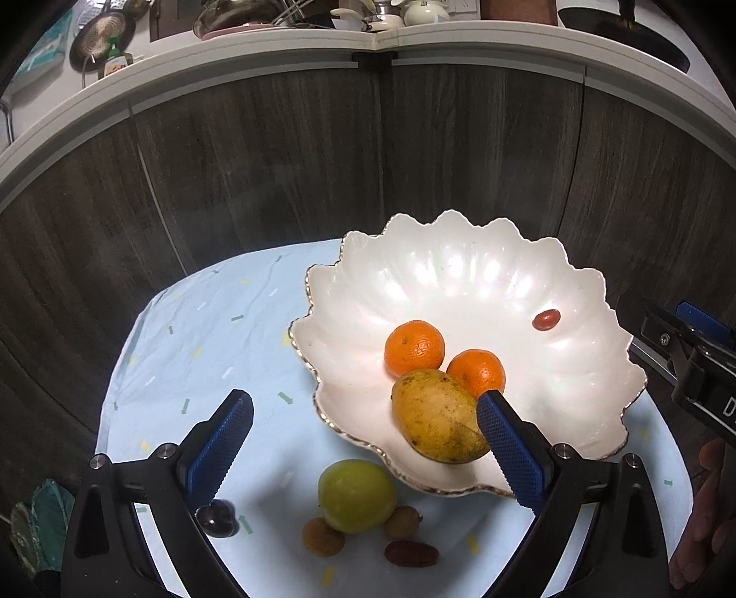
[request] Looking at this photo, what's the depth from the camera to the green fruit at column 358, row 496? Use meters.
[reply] 0.130m from the camera.
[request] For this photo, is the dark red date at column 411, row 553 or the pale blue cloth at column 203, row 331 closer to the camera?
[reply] The dark red date is nearer.
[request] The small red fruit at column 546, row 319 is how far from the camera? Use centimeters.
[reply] The camera is 23.7cm from the small red fruit at column 546, row 319.
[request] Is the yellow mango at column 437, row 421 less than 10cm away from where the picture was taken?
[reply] no
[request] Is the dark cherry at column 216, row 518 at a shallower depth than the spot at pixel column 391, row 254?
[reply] yes
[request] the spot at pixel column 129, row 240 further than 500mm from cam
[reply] no
